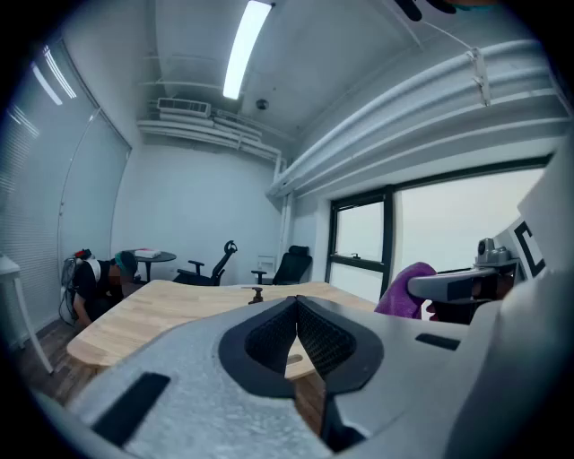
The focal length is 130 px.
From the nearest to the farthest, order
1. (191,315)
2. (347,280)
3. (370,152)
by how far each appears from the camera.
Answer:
(191,315) → (370,152) → (347,280)

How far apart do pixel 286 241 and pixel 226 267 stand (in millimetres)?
1173

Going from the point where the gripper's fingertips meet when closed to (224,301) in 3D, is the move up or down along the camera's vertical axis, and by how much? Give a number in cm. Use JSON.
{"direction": "down", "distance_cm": 33.8}

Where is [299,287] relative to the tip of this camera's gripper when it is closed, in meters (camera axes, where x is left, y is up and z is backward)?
(-0.048, -0.405, -0.912)

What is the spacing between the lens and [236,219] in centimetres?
235.2

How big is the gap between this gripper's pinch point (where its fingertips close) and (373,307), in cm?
88.5

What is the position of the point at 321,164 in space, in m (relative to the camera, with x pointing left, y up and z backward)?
(-0.338, 0.748, -1.456)

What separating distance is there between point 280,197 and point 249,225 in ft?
2.879

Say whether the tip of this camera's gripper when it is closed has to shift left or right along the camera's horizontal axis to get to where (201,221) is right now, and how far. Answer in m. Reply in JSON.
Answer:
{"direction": "left", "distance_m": 1.539}

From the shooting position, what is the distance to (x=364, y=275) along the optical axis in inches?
57.35

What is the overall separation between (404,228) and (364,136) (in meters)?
0.953

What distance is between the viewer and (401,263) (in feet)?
3.703

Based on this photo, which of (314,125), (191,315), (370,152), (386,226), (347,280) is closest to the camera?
(191,315)

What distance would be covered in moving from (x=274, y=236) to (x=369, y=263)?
182.0 centimetres

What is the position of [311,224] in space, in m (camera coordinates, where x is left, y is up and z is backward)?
(-0.296, 0.073, -2.031)

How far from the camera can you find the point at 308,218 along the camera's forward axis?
7.039 feet

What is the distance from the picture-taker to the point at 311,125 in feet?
6.483

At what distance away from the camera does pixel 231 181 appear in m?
2.330

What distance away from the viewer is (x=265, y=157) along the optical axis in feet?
7.980

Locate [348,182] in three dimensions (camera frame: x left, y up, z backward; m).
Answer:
(-0.669, 0.560, -1.502)

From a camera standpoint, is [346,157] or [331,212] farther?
[331,212]

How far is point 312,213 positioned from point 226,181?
1.663 metres

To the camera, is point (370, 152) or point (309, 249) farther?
point (309, 249)

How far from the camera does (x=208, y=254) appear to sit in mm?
2084

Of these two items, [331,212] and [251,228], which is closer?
[331,212]

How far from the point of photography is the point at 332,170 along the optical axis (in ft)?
5.322

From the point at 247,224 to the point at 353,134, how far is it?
2129mm
